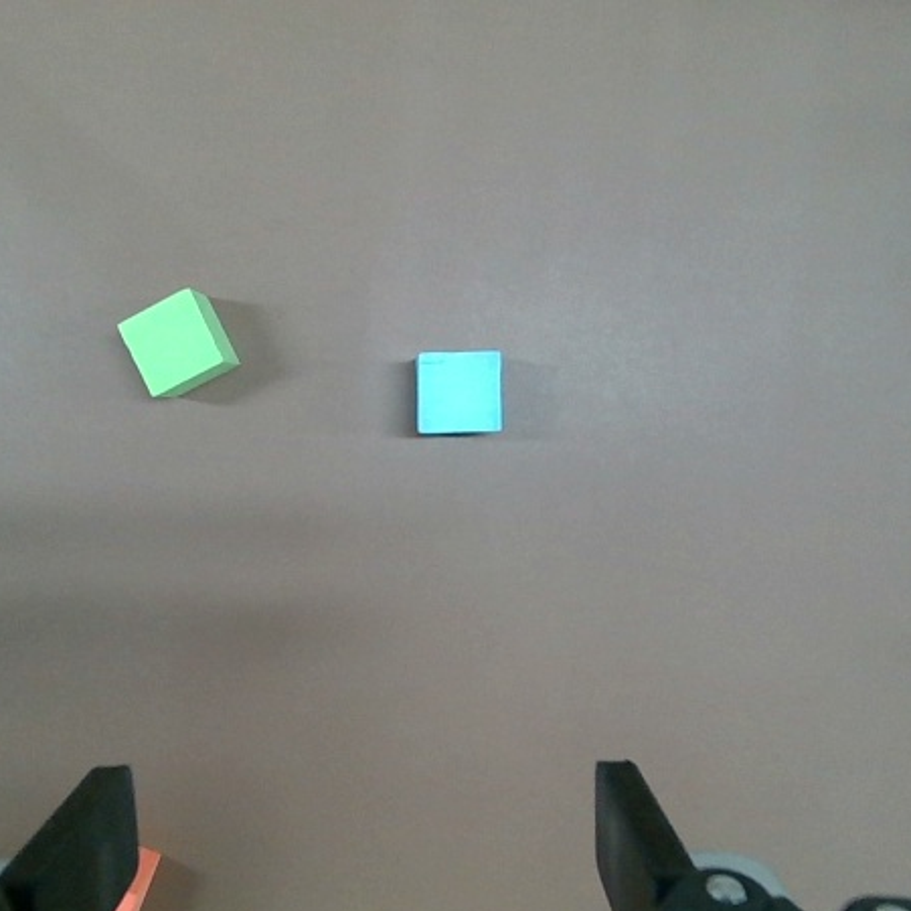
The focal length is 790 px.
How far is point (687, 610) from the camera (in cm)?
65.1
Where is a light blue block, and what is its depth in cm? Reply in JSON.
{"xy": [460, 391], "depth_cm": 57.9}
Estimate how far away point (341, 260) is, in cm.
62.4
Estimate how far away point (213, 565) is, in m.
0.651
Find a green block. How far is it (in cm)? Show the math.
Position in the image: (179, 343)
Opposite edges: (157, 302), (199, 385)
Size in the image = √((199 − 157)² + (385 − 302)²) = 93 px
True size ≈ 6.7 cm
Distance from the camera = focal length × true size ÷ size in the image = 790 × 6.7 ÷ 93 = 56.9 cm
